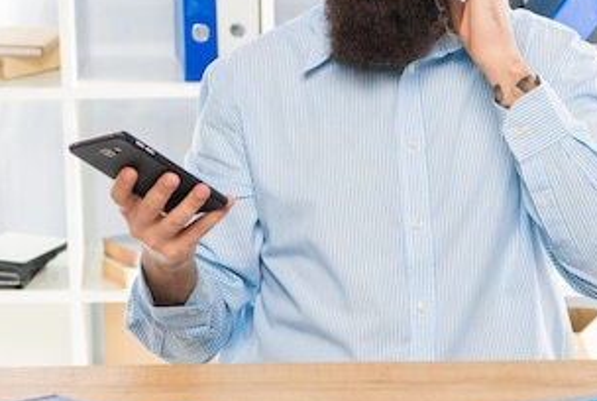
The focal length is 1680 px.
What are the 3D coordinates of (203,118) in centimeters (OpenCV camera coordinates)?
(-13, -11, 233)

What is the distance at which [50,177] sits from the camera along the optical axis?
3.77 m

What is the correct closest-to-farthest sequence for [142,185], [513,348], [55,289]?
[142,185]
[513,348]
[55,289]

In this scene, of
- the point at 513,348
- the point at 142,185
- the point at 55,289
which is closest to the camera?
the point at 142,185

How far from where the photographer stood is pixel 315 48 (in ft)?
7.59

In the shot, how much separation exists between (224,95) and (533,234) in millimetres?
462

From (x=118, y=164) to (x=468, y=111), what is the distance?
1.97 ft

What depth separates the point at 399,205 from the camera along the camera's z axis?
2.23 m

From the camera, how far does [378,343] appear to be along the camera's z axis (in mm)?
2191

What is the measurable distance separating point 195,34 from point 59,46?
0.29 metres

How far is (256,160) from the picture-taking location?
7.48ft

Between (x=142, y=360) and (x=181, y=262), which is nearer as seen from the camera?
(x=181, y=262)

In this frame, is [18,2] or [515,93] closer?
[515,93]

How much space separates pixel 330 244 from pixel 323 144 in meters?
0.14

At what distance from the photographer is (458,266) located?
2201 mm

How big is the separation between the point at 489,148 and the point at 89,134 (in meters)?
1.60

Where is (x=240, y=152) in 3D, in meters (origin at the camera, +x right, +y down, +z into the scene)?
(-0.08, -0.07, 2.30)

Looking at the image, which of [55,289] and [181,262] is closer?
[181,262]

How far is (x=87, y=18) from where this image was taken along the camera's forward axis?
368 cm

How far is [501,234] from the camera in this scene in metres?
2.22

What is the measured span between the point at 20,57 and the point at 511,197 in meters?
1.47

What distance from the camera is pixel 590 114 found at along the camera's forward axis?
87.9 inches

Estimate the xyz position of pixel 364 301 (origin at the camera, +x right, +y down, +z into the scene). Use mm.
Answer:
(86, 131, 2200)
